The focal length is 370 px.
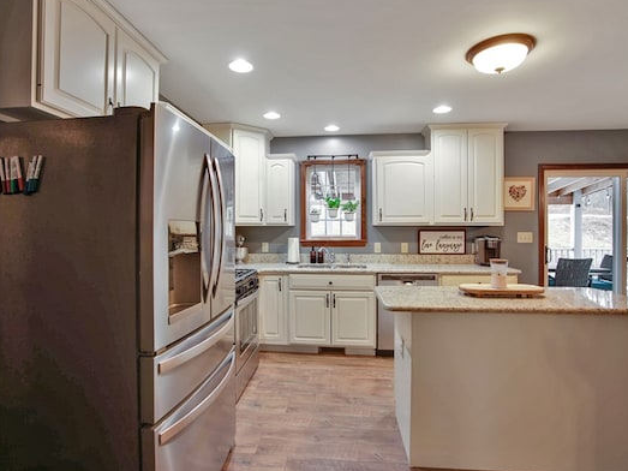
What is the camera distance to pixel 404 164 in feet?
12.9

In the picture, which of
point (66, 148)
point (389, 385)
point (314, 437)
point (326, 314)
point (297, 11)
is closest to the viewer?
point (66, 148)

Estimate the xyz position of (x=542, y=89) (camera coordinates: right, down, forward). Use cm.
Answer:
(178, -115, 295)

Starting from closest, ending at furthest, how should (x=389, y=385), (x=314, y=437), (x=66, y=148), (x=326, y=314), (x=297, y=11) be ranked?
(x=66, y=148) → (x=297, y=11) → (x=314, y=437) → (x=389, y=385) → (x=326, y=314)

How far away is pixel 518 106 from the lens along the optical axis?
333 cm

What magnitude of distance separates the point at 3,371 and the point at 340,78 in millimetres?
2536

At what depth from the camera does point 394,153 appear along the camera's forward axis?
392cm

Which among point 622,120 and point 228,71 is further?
point 622,120

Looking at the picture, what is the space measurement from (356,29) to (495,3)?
68cm

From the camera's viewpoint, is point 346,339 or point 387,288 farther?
point 346,339

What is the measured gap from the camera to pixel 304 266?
393 centimetres

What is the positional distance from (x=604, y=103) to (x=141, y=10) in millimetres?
3702

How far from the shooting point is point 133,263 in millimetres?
1280

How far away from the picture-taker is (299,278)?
3672 mm

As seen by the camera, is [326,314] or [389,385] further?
[326,314]

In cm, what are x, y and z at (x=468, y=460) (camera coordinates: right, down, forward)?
(80, 117, 197)

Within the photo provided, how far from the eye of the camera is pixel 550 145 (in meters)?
4.15

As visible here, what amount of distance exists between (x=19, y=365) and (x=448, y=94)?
323cm

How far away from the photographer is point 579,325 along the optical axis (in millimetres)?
1913

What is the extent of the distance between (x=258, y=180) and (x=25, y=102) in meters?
2.61

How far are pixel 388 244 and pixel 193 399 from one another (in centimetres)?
308

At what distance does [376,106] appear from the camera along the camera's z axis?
3293 millimetres

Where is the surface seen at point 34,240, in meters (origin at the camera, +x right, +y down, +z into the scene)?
(-1.04, 0.02, 1.32)
